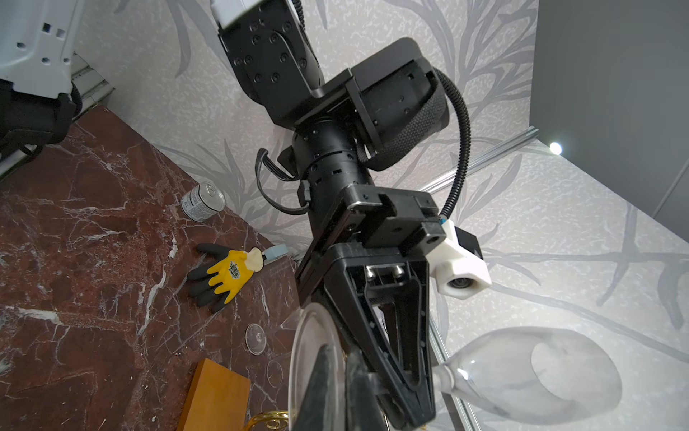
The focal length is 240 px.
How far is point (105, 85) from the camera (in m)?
0.527
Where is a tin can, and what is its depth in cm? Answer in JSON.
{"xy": [204, 199], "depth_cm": 56.2}
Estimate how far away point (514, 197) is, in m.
0.730
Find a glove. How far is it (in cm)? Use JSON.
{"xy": [219, 279], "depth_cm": 53.7}
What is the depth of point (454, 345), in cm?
61.3
